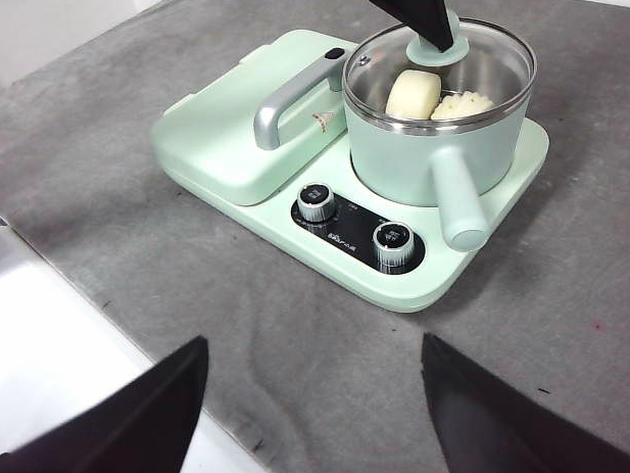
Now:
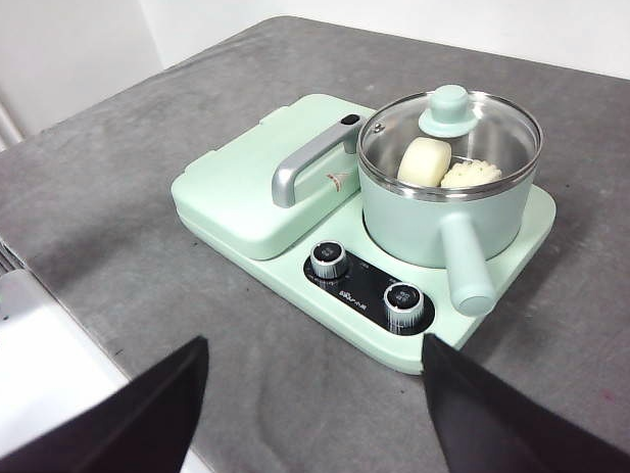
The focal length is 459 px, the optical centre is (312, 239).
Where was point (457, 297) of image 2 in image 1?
[449, 232]
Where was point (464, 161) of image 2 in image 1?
[454, 94]
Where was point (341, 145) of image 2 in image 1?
[326, 82]
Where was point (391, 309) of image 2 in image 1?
[381, 248]
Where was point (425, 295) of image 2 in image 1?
[415, 234]
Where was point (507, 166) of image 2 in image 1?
[499, 96]
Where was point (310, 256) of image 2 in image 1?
[297, 200]
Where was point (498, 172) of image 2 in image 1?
[490, 102]
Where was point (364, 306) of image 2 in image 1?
[353, 248]
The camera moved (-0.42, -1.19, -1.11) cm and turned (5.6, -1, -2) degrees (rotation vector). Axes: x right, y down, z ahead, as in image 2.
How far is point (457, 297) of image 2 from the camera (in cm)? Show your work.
In image 1: (449, 232)
Lens distortion: small
Corrected for the turn = (449, 232) rotated by (-5.6, 1, 2) degrees = (458, 282)
Shift in y = 282 - 297 = -15 px
Pixels from centre = 282 - 239 = 43 px
Depth = (focal length · move down - pixels from centre · move ahead) / shift = (459 · (-1.19) - 43 · (-1.11)) / (-15) = (-546.21 - (-47.73)) / (-15) = -498.48 / (-15) = 33.2 cm
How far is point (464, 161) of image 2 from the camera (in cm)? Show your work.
In image 1: (454, 94)
Lens distortion: small
Corrected for the turn = (454, 94) rotated by (-5.6, 1, 2) degrees = (463, 146)
Shift in y = 146 - 161 = -15 px
Pixels from centre = 146 - 239 = -93 px
Depth = (focal length · move down - pixels from centre · move ahead) / shift = (459 · (-1.19) - (-93) · (-1.11)) / (-15) = (-546.21 - 103.23) / (-15) = -649.44 / (-15) = 43.3 cm
